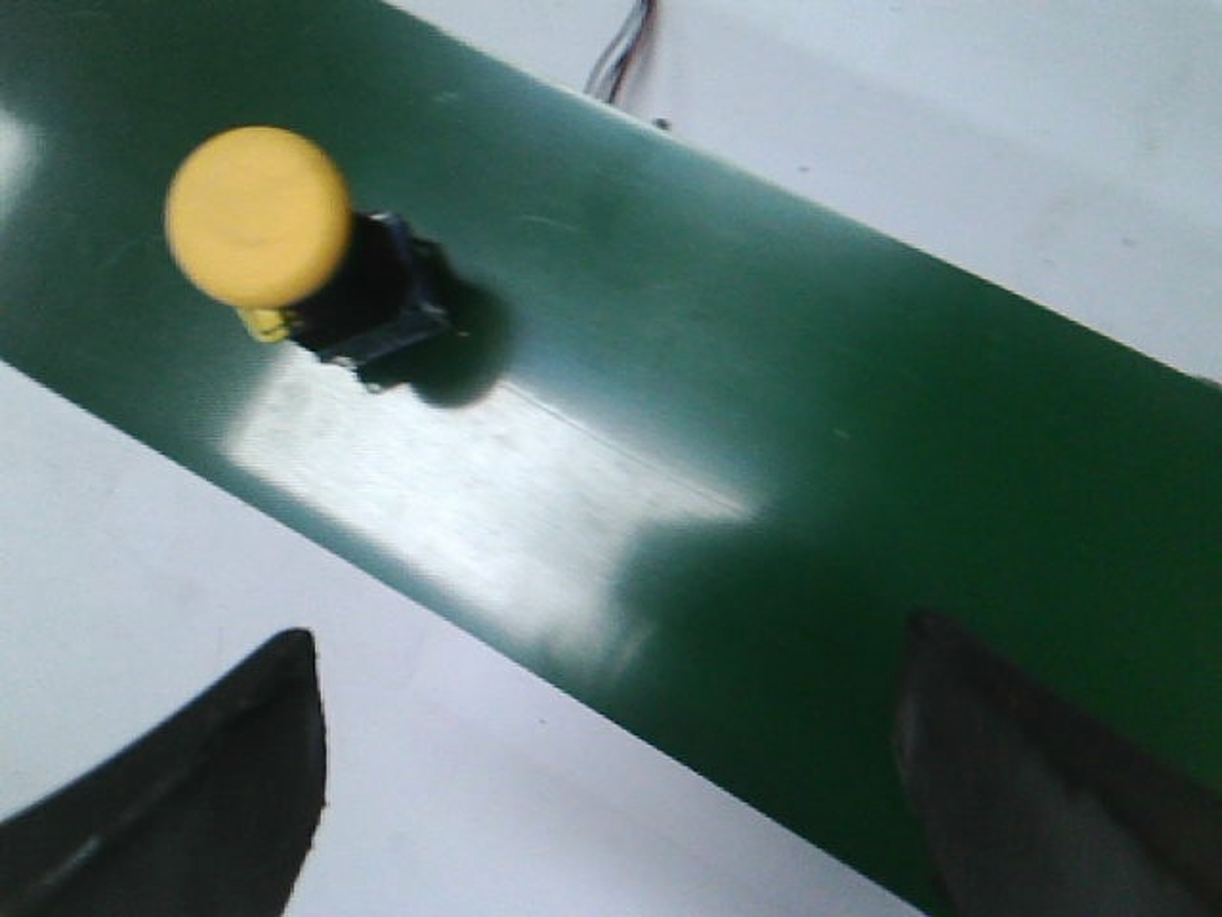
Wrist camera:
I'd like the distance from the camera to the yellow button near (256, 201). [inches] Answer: About 6.0 in
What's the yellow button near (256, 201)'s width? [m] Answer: About 0.029 m
